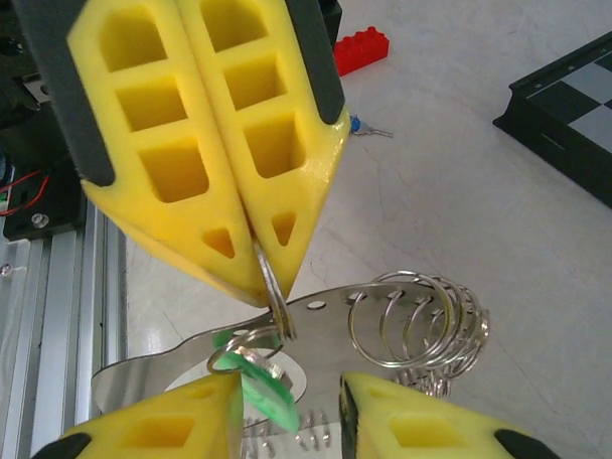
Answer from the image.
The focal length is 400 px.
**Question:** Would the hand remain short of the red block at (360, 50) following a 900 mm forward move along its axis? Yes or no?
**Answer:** no

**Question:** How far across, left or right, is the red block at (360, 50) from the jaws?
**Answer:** right by 78 mm

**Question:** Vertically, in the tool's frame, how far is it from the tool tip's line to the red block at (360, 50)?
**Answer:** up by 71 mm

